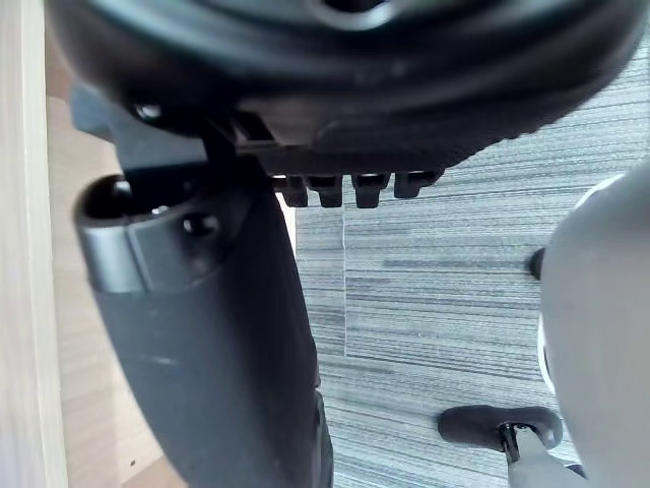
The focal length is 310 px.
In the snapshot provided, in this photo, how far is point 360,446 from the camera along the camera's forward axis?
630mm

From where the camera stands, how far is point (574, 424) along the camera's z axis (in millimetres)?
174

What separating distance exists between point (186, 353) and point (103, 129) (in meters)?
0.039

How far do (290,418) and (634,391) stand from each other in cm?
17.5

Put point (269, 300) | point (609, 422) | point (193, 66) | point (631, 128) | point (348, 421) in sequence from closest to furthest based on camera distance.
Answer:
point (193, 66) < point (269, 300) < point (609, 422) < point (631, 128) < point (348, 421)

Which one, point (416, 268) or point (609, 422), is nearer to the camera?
point (609, 422)

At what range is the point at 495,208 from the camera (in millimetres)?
528

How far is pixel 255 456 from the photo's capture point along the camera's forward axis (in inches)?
2.61

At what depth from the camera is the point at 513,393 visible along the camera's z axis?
525 millimetres

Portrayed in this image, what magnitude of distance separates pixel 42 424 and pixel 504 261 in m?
0.628

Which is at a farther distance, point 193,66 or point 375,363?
point 375,363

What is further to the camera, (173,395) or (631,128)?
(631,128)

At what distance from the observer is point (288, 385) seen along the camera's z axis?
0.069 m

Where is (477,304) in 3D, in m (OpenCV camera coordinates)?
(0.258, 0.100, 0.542)

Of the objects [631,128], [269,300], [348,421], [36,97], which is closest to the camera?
[269,300]

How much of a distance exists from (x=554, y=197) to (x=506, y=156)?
10.1 centimetres

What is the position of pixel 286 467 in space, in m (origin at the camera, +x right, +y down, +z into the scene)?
(-0.011, 0.052, 0.073)

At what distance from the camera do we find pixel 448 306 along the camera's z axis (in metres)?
0.560

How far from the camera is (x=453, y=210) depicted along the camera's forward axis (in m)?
0.554

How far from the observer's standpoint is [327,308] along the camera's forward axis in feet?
2.133

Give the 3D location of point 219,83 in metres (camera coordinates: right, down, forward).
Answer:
(-0.016, -0.023, 0.043)

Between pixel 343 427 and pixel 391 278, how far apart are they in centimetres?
33.4

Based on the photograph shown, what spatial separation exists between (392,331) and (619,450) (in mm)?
461
